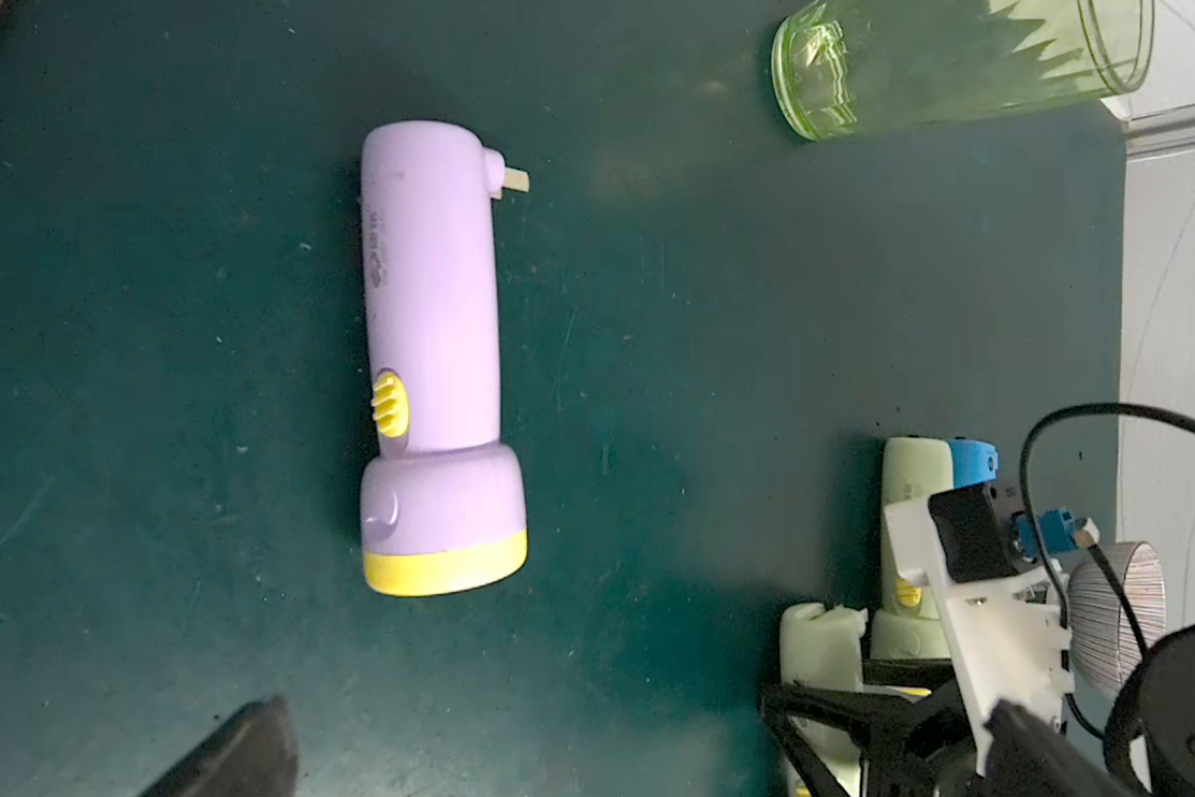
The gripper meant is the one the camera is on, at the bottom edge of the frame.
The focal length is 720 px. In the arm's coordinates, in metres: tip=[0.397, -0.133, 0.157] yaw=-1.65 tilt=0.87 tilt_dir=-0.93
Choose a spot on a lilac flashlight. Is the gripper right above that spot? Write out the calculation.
Lilac flashlight: at (440, 494)
Going straight down, the gripper lands at: (297, 558)
Gap right in the picture ≈ 0.024 m
Gap up in the picture ≈ 0.019 m
Picture right, in the arm's axes = (cos(yaw), sin(yaw)) = (cos(-1.65), sin(-1.65)) = (-0.079, -0.997)
Picture up, in the arm's axes = (-sin(yaw), cos(yaw)) = (0.997, -0.079)
Move = gap right · picture right + gap up · picture up = 0.024 · (-0.079, -0.997) + 0.019 · (0.997, -0.079) = (0.017, -0.025) m
Goal = tip + move = (0.397, -0.133) + (0.017, -0.025) = (0.414, -0.158) m
Length of the move = √(0.017² + (-0.025)²) = 0.030 m
Lined up (within 0.02 m)? 0.030 ≥ 0.02, so no
